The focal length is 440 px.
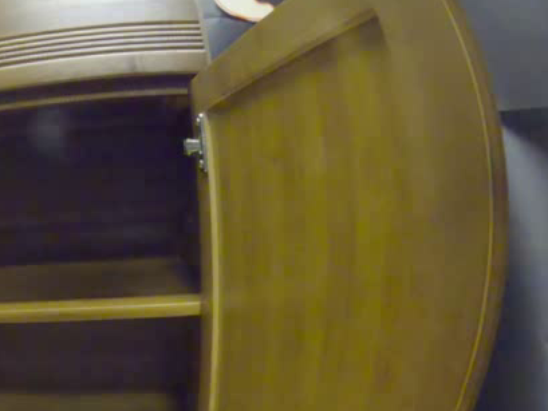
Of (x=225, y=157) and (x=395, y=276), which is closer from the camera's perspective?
(x=395, y=276)

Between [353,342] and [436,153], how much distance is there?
9.7 cm

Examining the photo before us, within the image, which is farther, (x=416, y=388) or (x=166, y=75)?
(x=166, y=75)

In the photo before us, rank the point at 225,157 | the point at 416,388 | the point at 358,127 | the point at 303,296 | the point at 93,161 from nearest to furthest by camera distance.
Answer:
the point at 416,388 < the point at 358,127 < the point at 303,296 < the point at 225,157 < the point at 93,161

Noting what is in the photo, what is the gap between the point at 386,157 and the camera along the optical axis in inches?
6.33

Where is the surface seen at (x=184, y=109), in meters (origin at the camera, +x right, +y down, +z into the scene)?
(-0.088, -0.118, 0.448)

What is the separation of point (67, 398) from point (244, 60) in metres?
0.665

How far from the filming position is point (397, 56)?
0.144 meters

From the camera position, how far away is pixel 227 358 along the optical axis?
0.339 meters

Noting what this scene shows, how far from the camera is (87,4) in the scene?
1.122 ft

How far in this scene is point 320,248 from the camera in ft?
0.685

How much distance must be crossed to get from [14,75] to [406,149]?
329mm

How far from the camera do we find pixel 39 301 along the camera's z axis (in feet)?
1.183

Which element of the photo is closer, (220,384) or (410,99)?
(410,99)

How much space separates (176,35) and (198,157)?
0.134 m

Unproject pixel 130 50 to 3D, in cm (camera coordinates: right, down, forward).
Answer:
(-11.2, -16.2, 35.2)

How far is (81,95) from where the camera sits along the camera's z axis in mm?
344

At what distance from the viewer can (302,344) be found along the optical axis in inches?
8.84

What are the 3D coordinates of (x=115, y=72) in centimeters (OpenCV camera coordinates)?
(-12.5, -13.6, 34.6)

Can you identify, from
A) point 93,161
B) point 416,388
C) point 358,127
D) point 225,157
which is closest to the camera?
point 416,388

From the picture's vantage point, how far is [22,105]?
32.7 centimetres

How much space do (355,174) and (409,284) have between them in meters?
0.055

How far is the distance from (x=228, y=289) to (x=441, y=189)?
23.8cm
